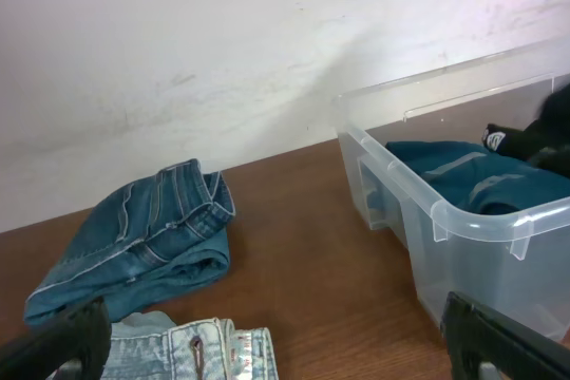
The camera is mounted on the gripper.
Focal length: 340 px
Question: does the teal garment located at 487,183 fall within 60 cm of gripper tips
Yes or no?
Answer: Yes

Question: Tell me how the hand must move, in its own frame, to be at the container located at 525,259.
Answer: Right: 13.3 cm, down: 4.1 cm, forward: 7.8 cm

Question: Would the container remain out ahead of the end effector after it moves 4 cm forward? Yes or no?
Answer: Yes

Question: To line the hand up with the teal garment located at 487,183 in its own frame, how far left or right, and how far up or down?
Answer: Right: 17.0 cm, down: 4.5 cm

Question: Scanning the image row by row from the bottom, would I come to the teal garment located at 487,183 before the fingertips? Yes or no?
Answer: No

